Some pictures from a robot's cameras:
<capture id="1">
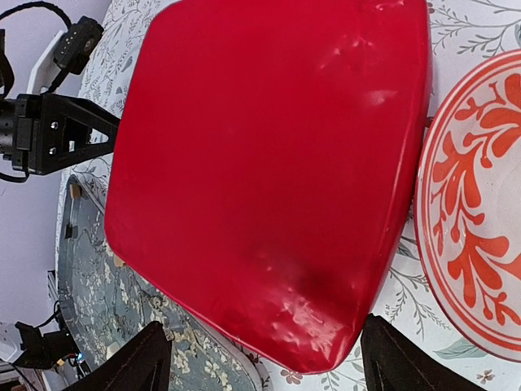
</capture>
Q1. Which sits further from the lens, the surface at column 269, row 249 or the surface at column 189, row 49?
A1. I think the surface at column 189, row 49.

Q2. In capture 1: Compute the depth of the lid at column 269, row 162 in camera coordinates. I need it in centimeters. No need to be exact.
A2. 12 cm.

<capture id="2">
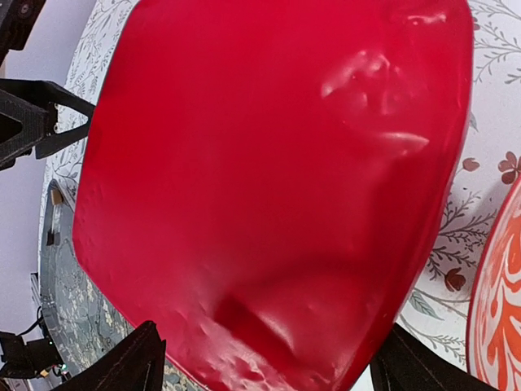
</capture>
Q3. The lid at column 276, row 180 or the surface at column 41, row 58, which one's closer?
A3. The nearer one is the lid at column 276, row 180.

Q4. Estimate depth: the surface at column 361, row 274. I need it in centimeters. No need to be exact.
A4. 7 cm, roughly.

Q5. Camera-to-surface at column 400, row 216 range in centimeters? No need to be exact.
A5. Close to 7 cm.

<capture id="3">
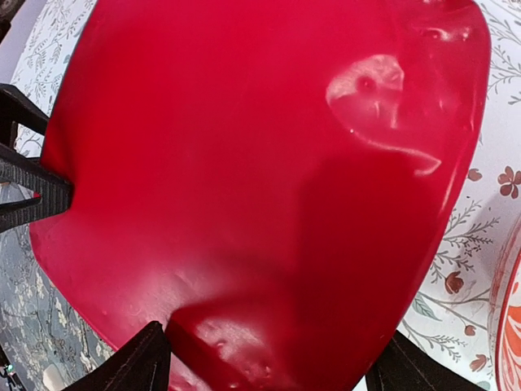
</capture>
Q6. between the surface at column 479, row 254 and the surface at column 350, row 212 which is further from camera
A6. The surface at column 479, row 254 sits farther back.

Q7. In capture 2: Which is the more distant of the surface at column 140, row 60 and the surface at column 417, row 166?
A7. The surface at column 140, row 60 is deeper.

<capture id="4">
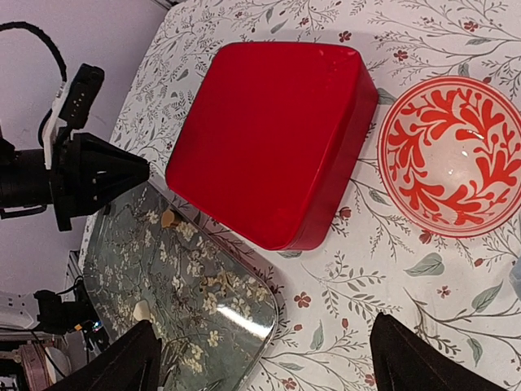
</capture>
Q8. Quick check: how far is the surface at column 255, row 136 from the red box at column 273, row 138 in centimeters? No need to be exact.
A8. About 2 cm, straight-line.

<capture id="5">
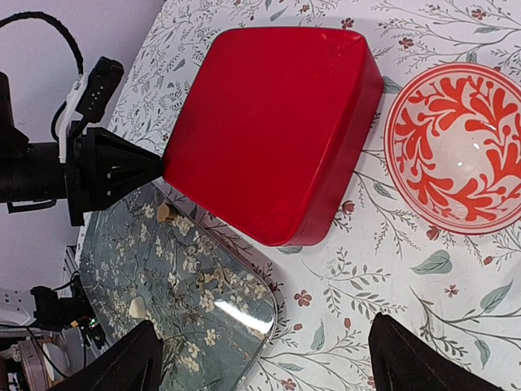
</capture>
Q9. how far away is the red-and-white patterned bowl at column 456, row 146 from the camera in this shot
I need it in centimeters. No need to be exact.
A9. Close to 18 cm.

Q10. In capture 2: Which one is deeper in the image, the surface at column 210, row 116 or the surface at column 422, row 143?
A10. The surface at column 210, row 116 is further.

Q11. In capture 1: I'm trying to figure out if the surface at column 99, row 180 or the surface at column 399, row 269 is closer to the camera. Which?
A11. The surface at column 399, row 269, by the look of it.

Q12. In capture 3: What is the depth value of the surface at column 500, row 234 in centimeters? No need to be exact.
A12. Estimated at 10 cm.

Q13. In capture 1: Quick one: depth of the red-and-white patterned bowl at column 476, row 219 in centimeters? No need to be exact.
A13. Somewhere near 10 cm.

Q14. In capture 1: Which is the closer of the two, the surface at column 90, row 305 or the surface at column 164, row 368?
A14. It's the surface at column 164, row 368.

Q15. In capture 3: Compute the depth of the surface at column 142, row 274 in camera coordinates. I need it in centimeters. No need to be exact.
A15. The surface at column 142, row 274 sits about 10 cm away.

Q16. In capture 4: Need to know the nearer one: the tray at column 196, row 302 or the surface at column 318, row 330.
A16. the surface at column 318, row 330

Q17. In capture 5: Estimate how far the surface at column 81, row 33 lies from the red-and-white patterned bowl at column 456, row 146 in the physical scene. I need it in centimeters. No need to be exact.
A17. I get 72 cm.

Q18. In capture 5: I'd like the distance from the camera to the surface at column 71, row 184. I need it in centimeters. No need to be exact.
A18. It's 19 cm away.

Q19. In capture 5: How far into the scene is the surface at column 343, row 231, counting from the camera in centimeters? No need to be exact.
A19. The surface at column 343, row 231 sits about 23 cm away.

